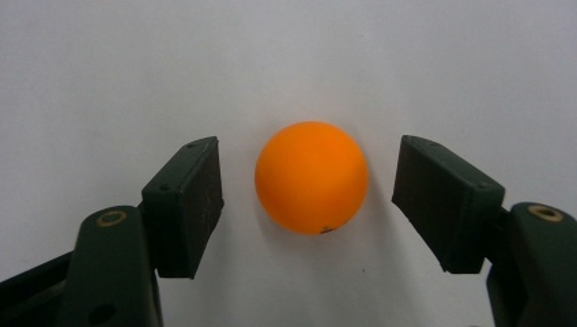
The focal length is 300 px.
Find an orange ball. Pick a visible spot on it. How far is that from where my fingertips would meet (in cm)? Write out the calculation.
Where the fingertips would meet: pixel (311, 180), depth ≈ 11.2 cm
Orange ball: pixel (310, 172), depth ≈ 9.3 cm
Forward = object depth - fingertip depth = 9.3 - 11.2 = -1.9 cm
Right of the fingertips ≈ -0.2 cm
Down from the fingertips ≈ -0.4 cm
Distance = sqrt(forward^2 + right^2 + down^2) = sqrt((-1.9)^2 + (-0.2)^2 + (-0.4)^2) = 2.0 cm
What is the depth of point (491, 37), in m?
0.134
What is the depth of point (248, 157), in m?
0.129
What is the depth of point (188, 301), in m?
0.122
